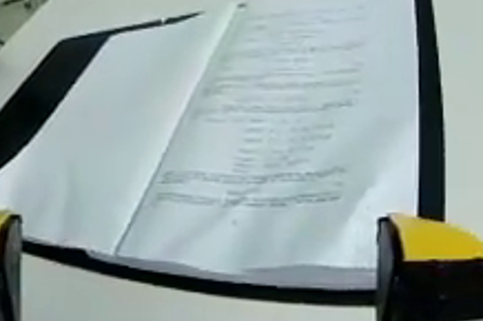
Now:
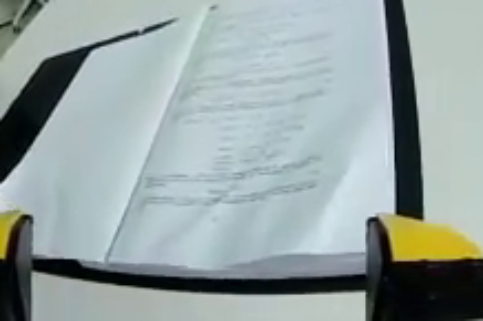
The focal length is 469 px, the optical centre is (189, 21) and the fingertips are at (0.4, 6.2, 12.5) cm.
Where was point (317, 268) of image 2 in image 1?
[338, 281]
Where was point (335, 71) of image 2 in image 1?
[364, 83]
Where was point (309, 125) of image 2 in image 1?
[335, 134]
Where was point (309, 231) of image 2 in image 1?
[331, 242]
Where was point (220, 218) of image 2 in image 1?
[239, 221]
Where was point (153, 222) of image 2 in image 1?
[168, 219]
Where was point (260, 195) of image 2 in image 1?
[281, 202]
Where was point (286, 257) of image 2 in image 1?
[307, 267]
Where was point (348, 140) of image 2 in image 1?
[374, 155]
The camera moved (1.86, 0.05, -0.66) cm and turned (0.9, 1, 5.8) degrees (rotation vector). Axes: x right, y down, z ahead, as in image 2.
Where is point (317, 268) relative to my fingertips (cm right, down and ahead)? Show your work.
Match in image 1: (338, 281)
Lens distortion: too large to triangulate
Depth by eye ≈ 21.1 cm
Right of the camera ≈ 6.6 cm
Down from the camera ≈ 12.8 cm
Offset = (right, down, depth) − fingertips = (6.6, 12.8, 21.1) − (0.4, 6.2, 12.5) = (6.2, 6.6, 8.6) cm
If I closed now, would that point be between the fingertips? no
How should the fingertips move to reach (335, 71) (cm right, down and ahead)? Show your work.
Match in image 1: (364, 83)
Lens distortion: too large to triangulate
Depth by eye ≈ 32.7 cm
Right of the camera ≈ 10.6 cm
Down from the camera ≈ 3.7 cm
Offset = (right, down, depth) − fingertips = (10.6, 3.7, 32.7) − (0.4, 6.2, 12.5) = (10.2, -2.5, 20.2) cm
If I closed now, would that point be between the fingertips? no
